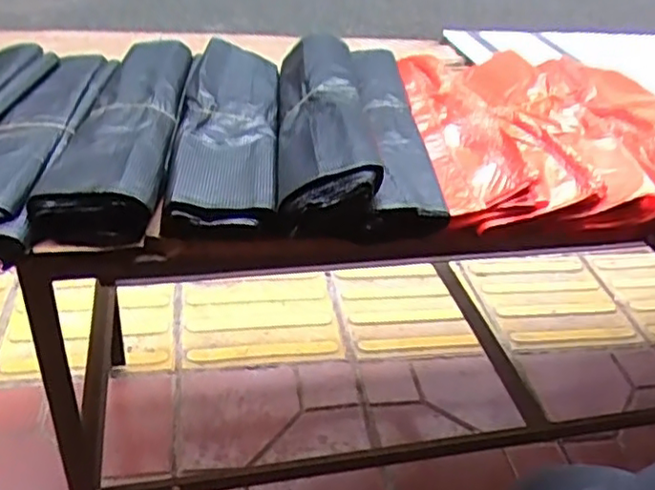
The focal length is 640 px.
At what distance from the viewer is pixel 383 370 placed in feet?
3.806

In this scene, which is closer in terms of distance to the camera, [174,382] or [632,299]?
[174,382]

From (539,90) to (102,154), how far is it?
523mm

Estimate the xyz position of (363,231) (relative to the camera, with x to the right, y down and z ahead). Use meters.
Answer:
(0.027, -0.011, 0.491)

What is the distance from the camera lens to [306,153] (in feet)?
1.657

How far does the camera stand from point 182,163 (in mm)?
512

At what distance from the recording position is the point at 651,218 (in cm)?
57.4

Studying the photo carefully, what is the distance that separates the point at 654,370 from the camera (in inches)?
52.06

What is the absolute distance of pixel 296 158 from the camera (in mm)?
511

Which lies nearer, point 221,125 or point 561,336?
point 221,125

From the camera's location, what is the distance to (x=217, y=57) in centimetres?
69.0

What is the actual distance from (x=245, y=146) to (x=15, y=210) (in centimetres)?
19.2

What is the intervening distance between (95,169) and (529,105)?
47.6 cm

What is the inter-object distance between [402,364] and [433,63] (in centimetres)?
61.2

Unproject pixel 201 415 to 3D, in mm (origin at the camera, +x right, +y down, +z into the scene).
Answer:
(-203, 276, 1040)

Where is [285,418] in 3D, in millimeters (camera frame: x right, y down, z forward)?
(-70, 287, 1062)

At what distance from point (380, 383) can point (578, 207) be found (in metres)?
0.651

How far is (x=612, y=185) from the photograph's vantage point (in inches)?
22.58

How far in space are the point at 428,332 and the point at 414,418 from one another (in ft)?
0.704

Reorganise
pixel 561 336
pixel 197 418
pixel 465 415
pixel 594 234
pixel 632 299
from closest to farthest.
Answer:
pixel 594 234, pixel 197 418, pixel 465 415, pixel 561 336, pixel 632 299

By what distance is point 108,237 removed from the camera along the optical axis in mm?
473

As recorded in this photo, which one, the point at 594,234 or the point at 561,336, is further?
the point at 561,336

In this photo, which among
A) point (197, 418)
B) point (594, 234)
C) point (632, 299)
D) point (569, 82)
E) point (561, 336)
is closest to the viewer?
point (594, 234)
